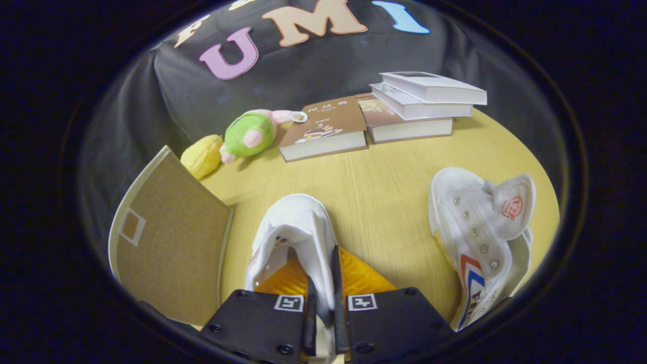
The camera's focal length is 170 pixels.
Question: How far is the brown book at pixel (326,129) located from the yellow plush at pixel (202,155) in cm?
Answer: 38.3

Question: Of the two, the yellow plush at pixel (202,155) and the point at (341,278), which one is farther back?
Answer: yellow plush at pixel (202,155)

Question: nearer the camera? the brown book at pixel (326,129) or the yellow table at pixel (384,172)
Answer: yellow table

